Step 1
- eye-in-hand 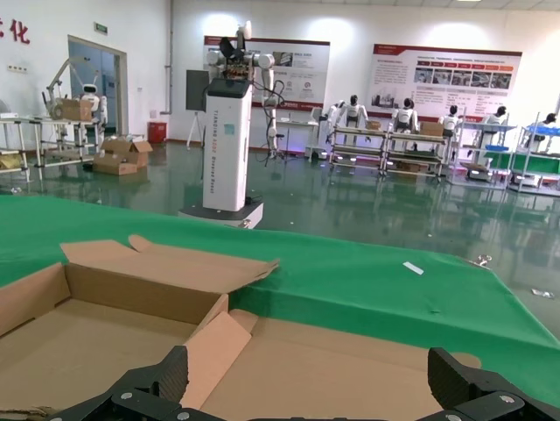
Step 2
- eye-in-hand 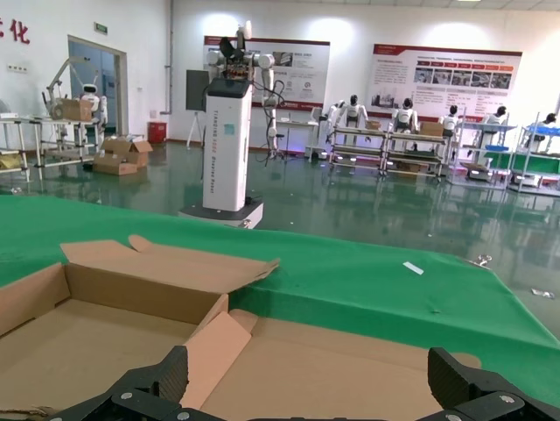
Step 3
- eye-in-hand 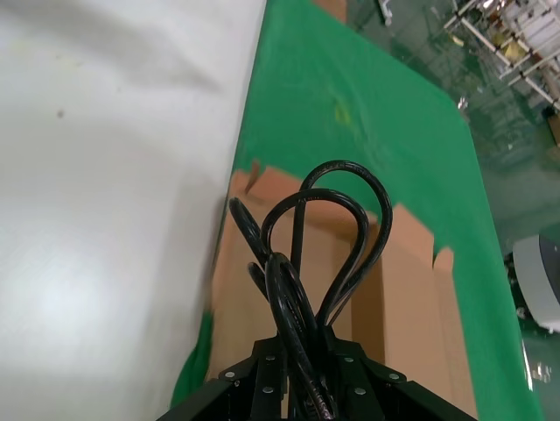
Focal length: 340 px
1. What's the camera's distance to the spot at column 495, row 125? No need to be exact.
11 feet
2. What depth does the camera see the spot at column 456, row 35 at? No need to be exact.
12 feet
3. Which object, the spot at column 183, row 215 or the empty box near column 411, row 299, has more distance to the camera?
the empty box near column 411, row 299
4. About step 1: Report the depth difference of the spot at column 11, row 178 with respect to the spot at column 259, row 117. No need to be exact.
-7 feet
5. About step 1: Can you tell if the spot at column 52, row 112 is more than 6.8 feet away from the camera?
yes
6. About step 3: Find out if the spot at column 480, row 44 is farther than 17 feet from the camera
no
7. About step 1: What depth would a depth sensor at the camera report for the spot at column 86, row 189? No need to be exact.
13 feet
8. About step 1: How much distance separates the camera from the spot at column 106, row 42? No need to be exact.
18 feet
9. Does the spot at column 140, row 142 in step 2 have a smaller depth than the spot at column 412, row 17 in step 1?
yes
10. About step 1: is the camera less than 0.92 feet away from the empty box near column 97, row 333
no
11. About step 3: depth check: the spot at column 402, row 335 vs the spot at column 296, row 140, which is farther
the spot at column 296, row 140
